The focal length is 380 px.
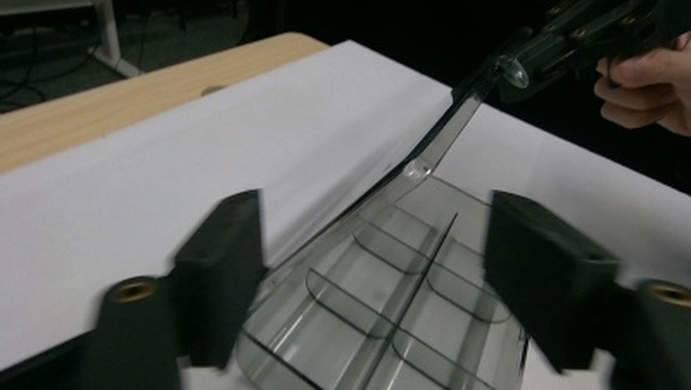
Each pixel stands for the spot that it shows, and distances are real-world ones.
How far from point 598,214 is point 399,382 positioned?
303 mm

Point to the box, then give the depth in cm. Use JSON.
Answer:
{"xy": [382, 321], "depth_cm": 21.0}

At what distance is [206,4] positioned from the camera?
229.1cm

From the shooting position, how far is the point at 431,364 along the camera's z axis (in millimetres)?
221

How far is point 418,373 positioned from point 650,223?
34.3 centimetres

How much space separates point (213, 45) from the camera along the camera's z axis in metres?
1.989

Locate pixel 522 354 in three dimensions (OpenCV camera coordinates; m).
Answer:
(0.090, 0.081, 0.190)

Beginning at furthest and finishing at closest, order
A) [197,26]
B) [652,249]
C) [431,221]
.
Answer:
[197,26] → [652,249] → [431,221]

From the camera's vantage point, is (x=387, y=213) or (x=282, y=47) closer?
(x=387, y=213)

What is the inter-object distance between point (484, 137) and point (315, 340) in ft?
1.099

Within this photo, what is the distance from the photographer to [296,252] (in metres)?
0.201

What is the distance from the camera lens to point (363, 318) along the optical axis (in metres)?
0.218

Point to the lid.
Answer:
[446,135]

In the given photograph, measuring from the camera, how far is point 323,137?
1.215 feet

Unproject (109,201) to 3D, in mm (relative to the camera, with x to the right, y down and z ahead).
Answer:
(-161, 4, 253)

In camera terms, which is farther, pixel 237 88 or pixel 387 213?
pixel 237 88

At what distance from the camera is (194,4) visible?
222.4 cm

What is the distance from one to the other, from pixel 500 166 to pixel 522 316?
0.355 meters

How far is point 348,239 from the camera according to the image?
275mm
